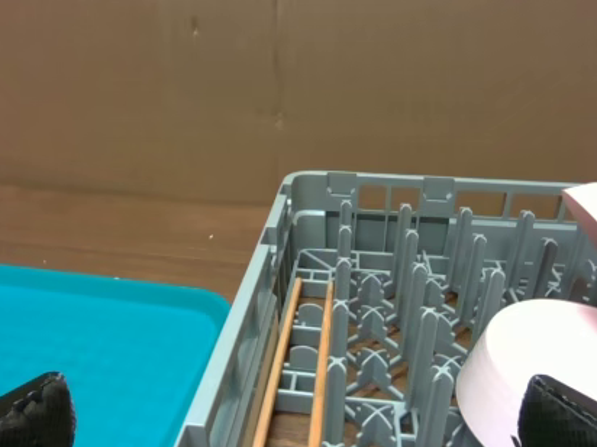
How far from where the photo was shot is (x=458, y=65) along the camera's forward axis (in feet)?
1.76

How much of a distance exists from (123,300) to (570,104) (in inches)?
20.67

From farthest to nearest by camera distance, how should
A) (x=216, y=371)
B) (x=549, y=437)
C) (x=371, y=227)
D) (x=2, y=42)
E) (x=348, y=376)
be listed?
1. (x=2, y=42)
2. (x=371, y=227)
3. (x=348, y=376)
4. (x=216, y=371)
5. (x=549, y=437)

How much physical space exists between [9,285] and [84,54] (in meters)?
0.32

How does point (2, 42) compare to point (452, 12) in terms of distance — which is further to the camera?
point (2, 42)

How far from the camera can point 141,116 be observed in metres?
0.63

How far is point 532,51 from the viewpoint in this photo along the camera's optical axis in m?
0.52

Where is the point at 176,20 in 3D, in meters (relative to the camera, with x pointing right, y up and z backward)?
(-0.149, 0.247, -0.570)

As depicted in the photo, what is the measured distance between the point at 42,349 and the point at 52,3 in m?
0.45

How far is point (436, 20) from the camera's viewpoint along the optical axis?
522mm

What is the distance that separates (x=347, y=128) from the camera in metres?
0.59

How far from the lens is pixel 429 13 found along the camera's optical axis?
0.52 m

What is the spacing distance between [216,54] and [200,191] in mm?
188

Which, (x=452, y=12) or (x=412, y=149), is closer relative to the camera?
(x=452, y=12)

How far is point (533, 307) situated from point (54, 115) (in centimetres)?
64.7

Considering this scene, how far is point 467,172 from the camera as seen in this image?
586 millimetres

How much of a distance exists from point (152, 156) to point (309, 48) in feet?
0.86

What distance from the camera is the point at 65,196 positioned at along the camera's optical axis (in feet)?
2.23

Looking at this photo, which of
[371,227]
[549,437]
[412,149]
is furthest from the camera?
[412,149]

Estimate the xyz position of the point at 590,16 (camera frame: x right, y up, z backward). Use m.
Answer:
(0.309, 0.219, -0.498)

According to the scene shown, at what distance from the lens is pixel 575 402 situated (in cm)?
7.9

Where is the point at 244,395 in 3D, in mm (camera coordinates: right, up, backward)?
(-30, -95, -257)

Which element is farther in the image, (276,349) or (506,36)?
(506,36)
